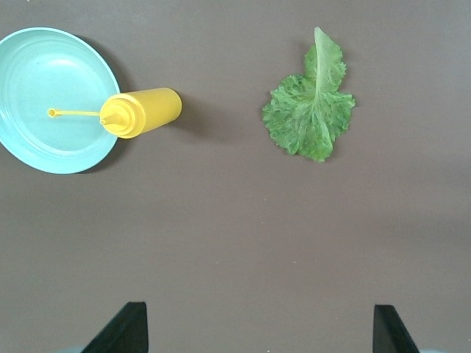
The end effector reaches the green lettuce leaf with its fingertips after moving 4 cm right, 9 cm up and 38 cm forward.
